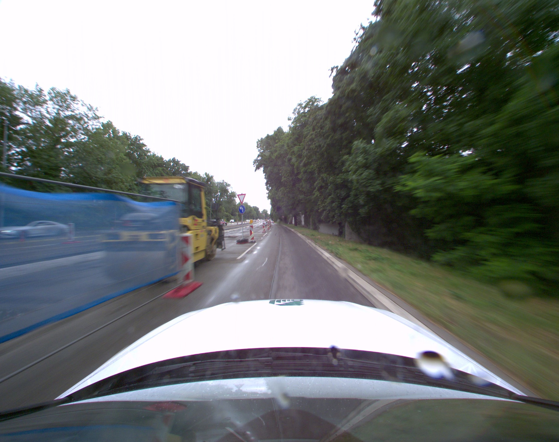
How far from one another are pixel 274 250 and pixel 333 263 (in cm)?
447

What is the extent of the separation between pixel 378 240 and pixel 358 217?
4.59 metres

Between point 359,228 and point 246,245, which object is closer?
point 246,245

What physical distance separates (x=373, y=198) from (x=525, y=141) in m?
6.41

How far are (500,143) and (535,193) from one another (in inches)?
52.0

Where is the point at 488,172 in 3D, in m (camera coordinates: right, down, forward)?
(5.21, -1.19, 5.31)

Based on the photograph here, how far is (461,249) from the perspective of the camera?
20.6ft

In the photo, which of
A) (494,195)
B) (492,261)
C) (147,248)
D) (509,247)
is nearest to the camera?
(147,248)

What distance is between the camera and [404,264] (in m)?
6.65

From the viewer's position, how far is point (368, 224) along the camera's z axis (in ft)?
51.2

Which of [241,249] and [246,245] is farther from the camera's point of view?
[246,245]

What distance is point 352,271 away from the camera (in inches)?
224

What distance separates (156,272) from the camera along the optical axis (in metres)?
4.09

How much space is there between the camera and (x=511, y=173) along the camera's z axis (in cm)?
583

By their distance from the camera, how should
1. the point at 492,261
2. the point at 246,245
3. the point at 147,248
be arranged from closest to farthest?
the point at 147,248 → the point at 492,261 → the point at 246,245

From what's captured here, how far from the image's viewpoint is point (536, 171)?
5.08 meters

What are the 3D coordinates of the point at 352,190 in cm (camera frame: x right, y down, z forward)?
(404, -170, 1230)

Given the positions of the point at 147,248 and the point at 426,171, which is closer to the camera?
the point at 147,248

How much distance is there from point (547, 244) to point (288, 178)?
3492 cm

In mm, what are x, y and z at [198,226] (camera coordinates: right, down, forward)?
(-2843, 222, 7047)

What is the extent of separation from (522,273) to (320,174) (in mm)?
13921

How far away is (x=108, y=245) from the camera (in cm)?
307

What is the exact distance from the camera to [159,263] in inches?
164
